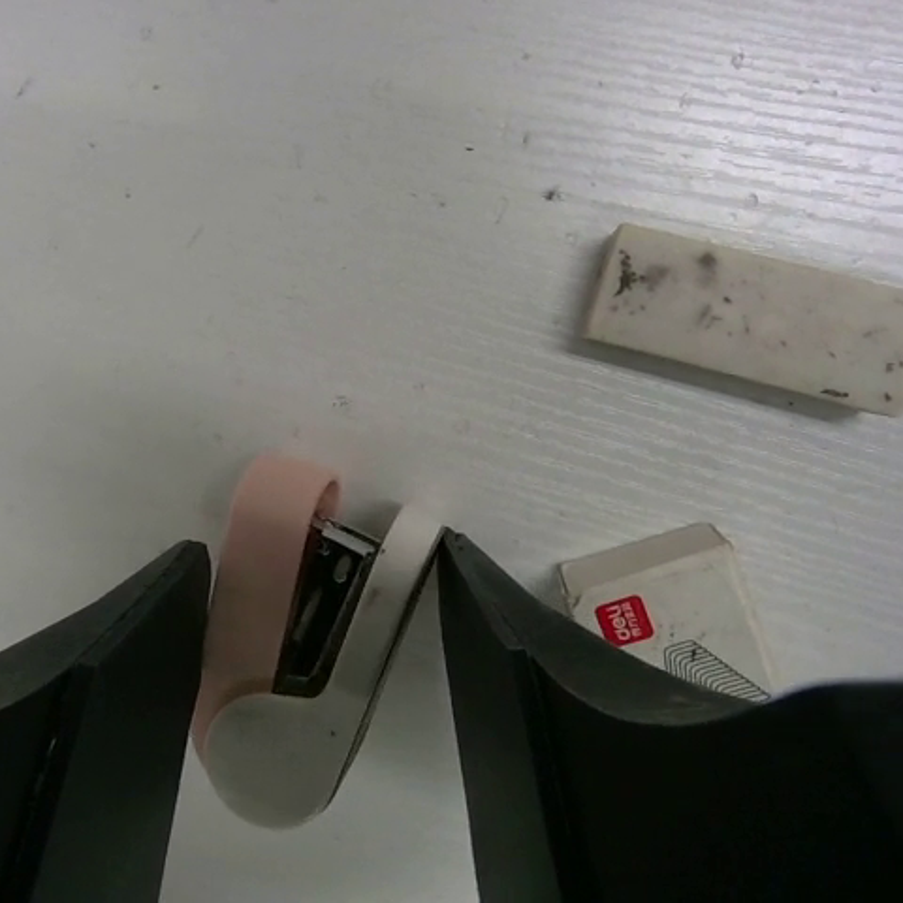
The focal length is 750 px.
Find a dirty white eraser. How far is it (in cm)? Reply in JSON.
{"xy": [832, 337], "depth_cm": 12.3}
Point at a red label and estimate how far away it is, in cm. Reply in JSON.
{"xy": [623, 619], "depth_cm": 13.3}
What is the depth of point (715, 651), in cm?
13.1
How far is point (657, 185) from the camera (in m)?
0.134
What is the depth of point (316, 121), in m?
0.143
